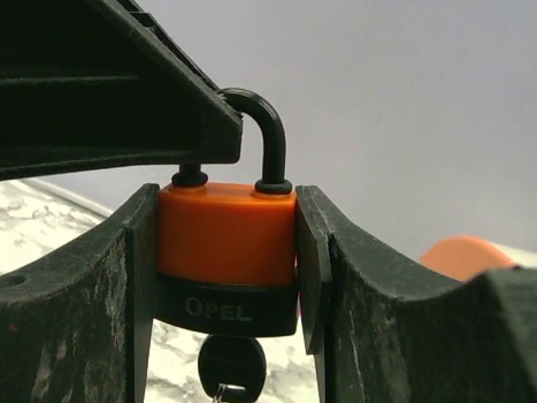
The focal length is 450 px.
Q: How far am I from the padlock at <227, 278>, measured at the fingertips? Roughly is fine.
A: around 0.03 m
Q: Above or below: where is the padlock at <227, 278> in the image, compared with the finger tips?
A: below
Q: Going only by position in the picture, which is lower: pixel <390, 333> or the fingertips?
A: pixel <390, 333>
